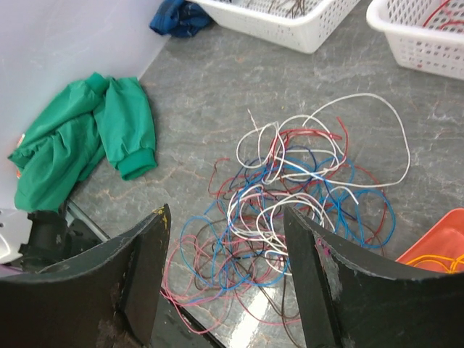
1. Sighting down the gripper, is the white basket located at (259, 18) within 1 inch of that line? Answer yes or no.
no
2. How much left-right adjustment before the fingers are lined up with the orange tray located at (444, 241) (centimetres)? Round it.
It comes to 24 centimetres to the right.
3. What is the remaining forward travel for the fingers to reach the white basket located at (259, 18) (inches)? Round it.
16 inches more.
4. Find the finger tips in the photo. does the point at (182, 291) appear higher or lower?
In the photo, the point at (182, 291) appears lower than the finger tips.
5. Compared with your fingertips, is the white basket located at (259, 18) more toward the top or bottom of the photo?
The white basket located at (259, 18) is closer to the top edge than the fingertips.
